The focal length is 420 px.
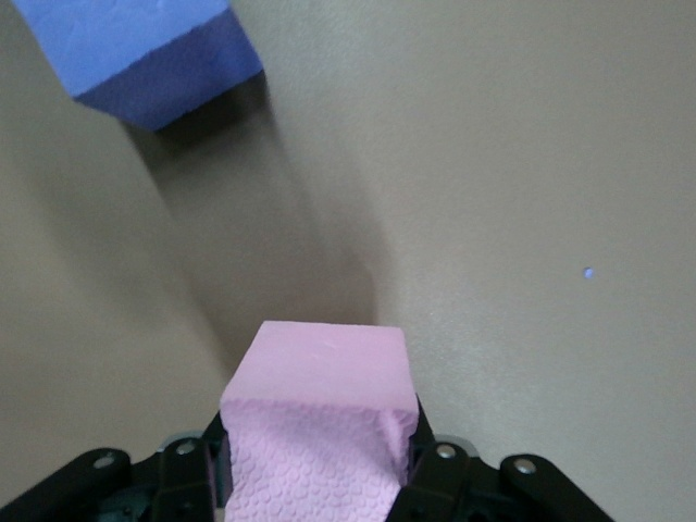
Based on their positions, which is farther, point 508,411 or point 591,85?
point 508,411

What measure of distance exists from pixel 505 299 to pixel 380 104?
110 mm

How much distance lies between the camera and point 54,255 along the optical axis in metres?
0.196

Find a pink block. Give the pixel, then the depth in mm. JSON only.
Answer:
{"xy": [319, 424], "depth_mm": 125}

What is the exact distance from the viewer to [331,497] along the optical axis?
0.126 meters

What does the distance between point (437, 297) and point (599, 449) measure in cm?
12.1

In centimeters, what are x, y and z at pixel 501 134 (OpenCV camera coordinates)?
(7.0, -6.1, 19.4)

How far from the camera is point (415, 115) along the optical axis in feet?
0.630

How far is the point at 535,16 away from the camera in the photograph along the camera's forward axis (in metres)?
0.187

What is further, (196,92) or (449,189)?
(449,189)

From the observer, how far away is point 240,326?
0.204 meters

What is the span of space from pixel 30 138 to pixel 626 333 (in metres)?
0.298

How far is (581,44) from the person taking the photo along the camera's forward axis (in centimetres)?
19.0

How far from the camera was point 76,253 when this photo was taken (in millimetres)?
196

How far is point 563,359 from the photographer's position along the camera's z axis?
0.211 m

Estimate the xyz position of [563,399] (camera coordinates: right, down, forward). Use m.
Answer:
(0.109, 0.069, 0.215)

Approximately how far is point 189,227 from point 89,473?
117 millimetres
